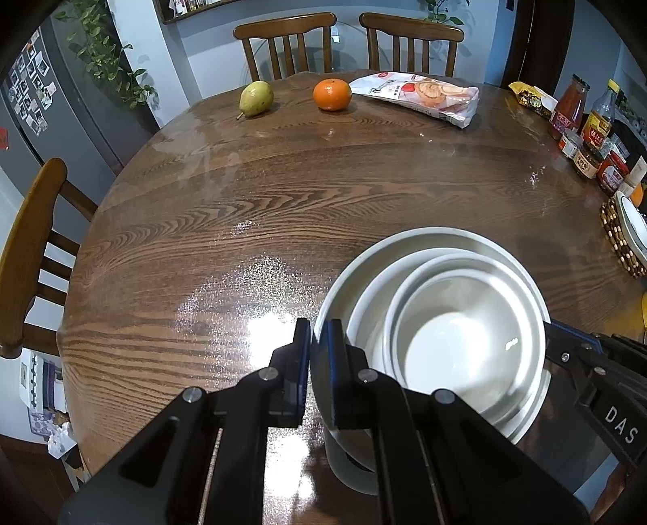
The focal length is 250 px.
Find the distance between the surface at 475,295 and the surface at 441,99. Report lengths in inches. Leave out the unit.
12.5
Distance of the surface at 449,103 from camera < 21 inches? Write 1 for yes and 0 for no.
1
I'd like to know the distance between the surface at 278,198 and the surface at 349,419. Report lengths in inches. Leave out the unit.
9.0
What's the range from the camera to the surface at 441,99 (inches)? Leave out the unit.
10.9
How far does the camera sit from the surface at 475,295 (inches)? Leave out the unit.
4.8
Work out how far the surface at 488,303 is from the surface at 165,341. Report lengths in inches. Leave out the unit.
9.9
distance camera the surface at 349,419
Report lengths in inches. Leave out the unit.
2.5
